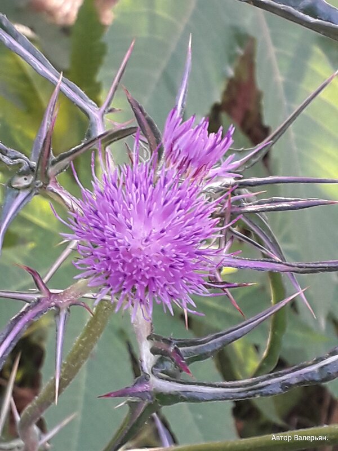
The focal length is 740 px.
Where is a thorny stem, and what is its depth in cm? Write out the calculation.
Pixel: (143, 341)
Edges: (139, 308), (149, 375)
Size in pixels = √((149 − 139)² + (375 − 308)²) = 68 px
Actual size ≈ 1.2 cm
Depth = focal length × actual size ÷ size in pixels = 740 × 1.2 ÷ 68 = 13.1 cm
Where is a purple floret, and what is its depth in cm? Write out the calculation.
Pixel: (146, 237)
Edges: (103, 174), (193, 306)
Size in pixels = √((193 − 103)² + (306 − 174)²) = 160 px
Actual size ≈ 2.8 cm
Depth = focal length × actual size ÷ size in pixels = 740 × 2.8 ÷ 160 = 12.9 cm
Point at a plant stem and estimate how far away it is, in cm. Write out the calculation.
Pixel: (67, 368)
Edges: (19, 435), (111, 302)
Size in pixels = √((111 − 19)² + (435 − 302)²) = 162 px
Actual size ≈ 3.0 cm
Depth = focal length × actual size ÷ size in pixels = 740 × 3.0 ÷ 162 = 13.7 cm
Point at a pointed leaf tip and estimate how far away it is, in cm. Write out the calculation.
Pixel: (184, 80)
Edges: (178, 115), (190, 33)
Size in pixels = √((190 − 178)² + (115 − 33)²) = 83 px
Actual size ≈ 1.6 cm
Depth = focal length × actual size ÷ size in pixels = 740 × 1.6 ÷ 83 = 14.3 cm
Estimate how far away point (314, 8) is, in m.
0.120
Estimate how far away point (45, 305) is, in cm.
12.1
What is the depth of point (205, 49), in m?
0.206
